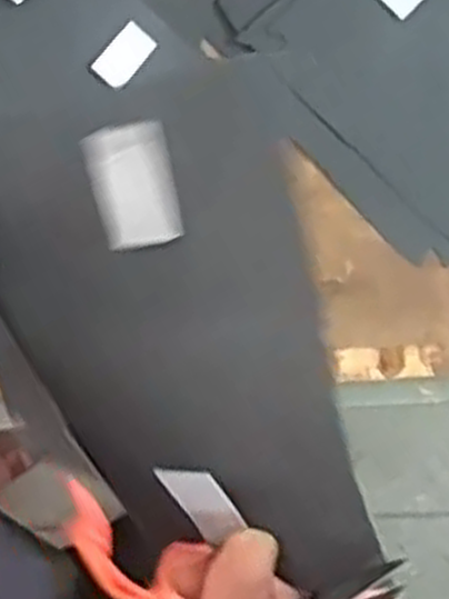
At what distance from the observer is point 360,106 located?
0.489 meters

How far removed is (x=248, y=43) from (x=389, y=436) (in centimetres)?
91.1

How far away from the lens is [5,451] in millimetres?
1257

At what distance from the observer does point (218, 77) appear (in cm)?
48.5

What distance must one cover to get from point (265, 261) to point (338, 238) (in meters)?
0.227

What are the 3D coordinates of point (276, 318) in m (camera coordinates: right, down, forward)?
(0.015, 0.005, 0.270)

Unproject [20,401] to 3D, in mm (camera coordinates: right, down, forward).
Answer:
(-108, 54, 477)

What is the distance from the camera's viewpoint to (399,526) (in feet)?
4.355

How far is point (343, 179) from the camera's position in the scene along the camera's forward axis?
0.487m

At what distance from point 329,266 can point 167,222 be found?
0.230 m

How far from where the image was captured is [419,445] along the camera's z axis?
4.333 ft

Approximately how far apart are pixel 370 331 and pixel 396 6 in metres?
0.178

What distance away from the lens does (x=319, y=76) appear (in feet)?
1.598

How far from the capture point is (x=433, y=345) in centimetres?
49.6

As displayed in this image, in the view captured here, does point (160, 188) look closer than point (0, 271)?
Yes

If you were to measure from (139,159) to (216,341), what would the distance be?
59 millimetres

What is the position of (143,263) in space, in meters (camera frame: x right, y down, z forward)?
(-0.025, -0.011, 0.274)

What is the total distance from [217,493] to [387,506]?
1090 millimetres

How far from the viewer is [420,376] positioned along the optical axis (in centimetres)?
49.9
